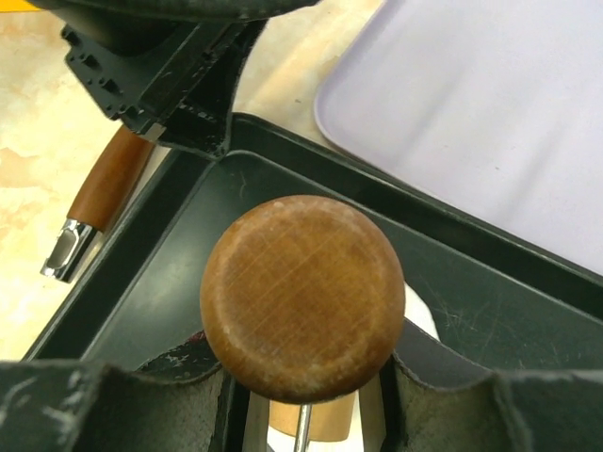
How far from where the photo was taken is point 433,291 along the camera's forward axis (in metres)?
0.237

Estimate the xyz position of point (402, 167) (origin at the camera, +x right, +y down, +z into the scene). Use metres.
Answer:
(0.067, -0.039, 0.263)

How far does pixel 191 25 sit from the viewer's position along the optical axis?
0.168 m

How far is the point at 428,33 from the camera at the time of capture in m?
0.294

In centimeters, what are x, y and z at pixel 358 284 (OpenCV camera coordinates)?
(1.1, 1.1, 7.6)

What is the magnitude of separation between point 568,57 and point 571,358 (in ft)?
0.675

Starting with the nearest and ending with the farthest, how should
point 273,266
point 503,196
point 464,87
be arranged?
point 273,266 < point 503,196 < point 464,87

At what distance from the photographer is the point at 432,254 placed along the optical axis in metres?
0.243

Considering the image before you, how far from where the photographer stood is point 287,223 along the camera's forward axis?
0.082 m

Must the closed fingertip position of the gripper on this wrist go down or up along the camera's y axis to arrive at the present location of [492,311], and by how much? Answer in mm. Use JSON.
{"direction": "down", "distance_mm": 28}

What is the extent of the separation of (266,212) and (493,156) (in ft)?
0.734

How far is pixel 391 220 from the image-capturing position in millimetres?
252

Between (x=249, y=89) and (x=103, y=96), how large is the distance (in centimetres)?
12.6

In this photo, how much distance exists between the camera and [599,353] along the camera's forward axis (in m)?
0.215

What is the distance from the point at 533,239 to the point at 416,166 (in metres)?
0.085

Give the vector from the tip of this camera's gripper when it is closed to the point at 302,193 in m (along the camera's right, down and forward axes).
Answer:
(-0.005, -0.042, 0.116)

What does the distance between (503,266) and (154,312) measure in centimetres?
20.9

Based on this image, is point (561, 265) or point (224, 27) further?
point (561, 265)

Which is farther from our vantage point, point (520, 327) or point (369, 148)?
point (369, 148)

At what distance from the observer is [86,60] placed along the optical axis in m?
0.191

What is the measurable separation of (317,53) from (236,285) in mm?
263

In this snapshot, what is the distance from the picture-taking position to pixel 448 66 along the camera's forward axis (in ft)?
0.931

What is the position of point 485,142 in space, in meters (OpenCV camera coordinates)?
(0.123, -0.055, 0.262)

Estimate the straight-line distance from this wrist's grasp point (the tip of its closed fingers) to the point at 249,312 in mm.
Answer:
76

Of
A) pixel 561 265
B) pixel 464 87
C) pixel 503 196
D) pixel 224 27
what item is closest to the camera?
pixel 224 27

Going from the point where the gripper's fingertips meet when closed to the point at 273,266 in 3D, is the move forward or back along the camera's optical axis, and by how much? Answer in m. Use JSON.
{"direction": "back", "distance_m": 0.071}

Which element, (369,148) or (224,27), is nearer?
(224,27)
